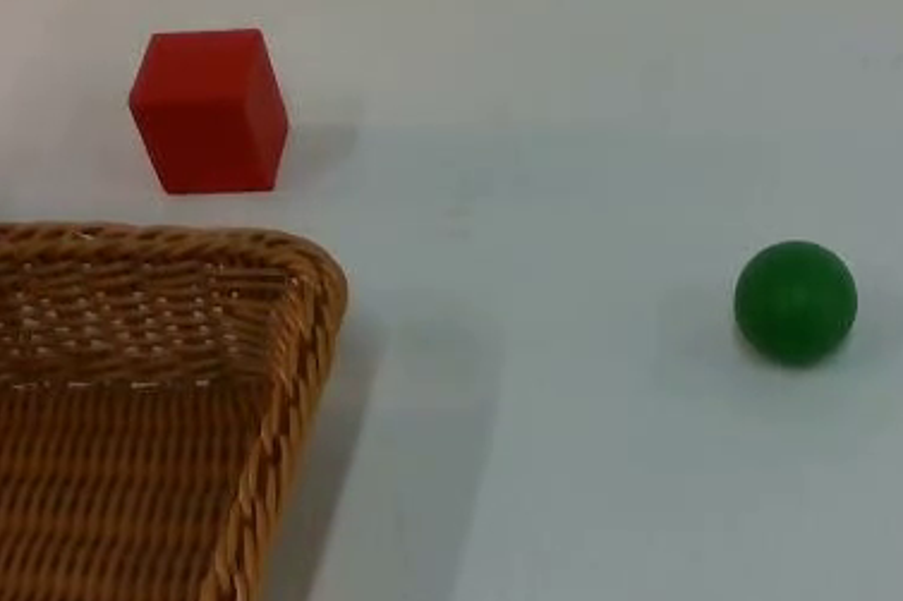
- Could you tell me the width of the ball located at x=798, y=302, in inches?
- Somewhere near 1.7 in.
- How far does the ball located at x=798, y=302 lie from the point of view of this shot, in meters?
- Depth: 0.514 m.
